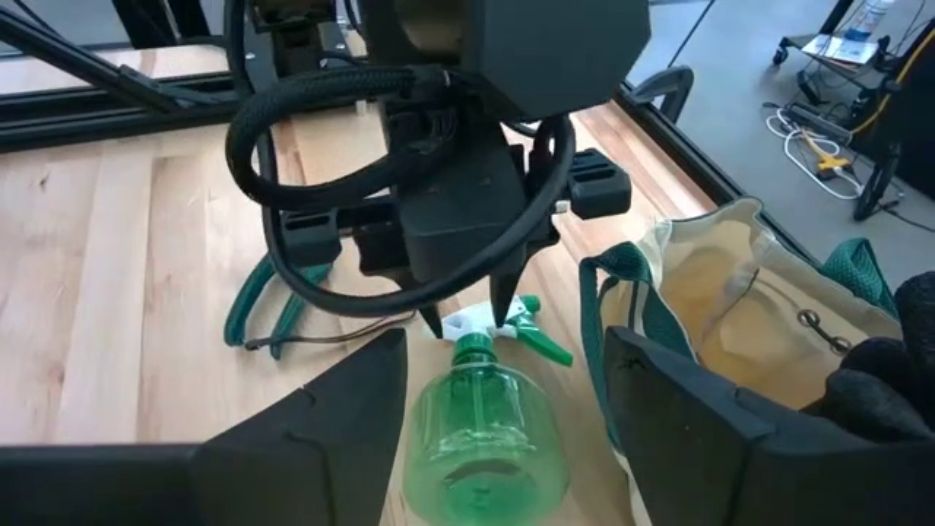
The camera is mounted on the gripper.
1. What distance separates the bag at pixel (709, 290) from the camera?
Approx. 30.0 cm.
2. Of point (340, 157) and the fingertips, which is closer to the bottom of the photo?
The fingertips.
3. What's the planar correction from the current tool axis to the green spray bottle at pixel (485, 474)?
Left: 0.0 cm, down: 11.8 cm.
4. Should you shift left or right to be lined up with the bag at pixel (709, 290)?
Right.
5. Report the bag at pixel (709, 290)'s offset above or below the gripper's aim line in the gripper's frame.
Down: 6.4 cm.
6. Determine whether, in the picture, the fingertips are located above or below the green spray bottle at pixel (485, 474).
Above.
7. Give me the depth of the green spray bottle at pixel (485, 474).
Approx. 22.7 cm.
